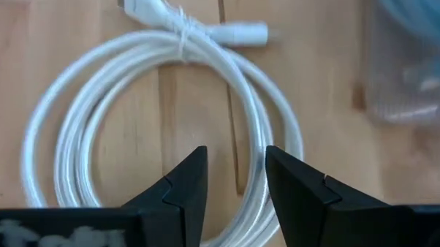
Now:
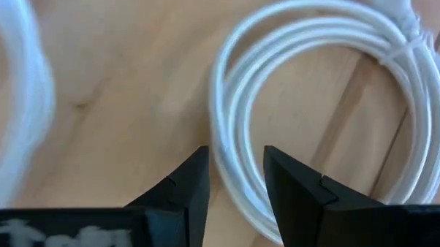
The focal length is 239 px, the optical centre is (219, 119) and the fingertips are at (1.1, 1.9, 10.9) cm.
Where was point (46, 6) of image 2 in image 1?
out of view
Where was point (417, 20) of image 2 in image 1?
[180, 14]
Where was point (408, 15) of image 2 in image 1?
[167, 18]
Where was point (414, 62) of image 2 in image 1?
[195, 46]
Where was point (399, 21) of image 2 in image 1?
[165, 26]
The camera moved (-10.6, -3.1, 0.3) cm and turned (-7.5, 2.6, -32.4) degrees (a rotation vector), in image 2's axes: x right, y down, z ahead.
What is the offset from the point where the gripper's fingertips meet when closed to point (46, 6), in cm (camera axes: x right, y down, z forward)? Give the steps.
Match in image 1: out of view, so can't triangulate
Depth by eye ≈ 13.3 cm
Right of the camera ≈ -9.8 cm
Down from the camera ≈ -6.4 cm
From the fingertips = (right, down, depth) - fingertips = (-9.8, -6.4, 13.3) - (1.1, 1.9, 10.9) = (-10.9, -8.3, 2.4) cm
Between the fingers? no
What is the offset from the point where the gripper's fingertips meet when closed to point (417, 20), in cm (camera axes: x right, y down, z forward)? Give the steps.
Match in image 1: (180, 14)
Lens distortion: small
Corrected for the turn = (180, 14) rotated by (7.5, -2.6, 32.4) degrees = (243, -33)
Shift in x = 243 - 417 = -174 px
Pixels from centre = 243 - 219 = 24 px
Depth = (focal length * move right - pixels from centre * move ahead) / shift = (239 * (-10.6) - 24 * 0.3) / (-174) = (-2533.4 - 7.2) / (-174) = -2540.6 / (-174) = 14.6 cm
Right of the camera ≈ 12.3 cm
Down from the camera ≈ -6.2 cm
From the fingertips = (right, down, depth) - fingertips = (12.3, -6.2, 14.6) - (1.1, 1.9, 10.9) = (11.2, -8.1, 3.7) cm
Between the fingers? no
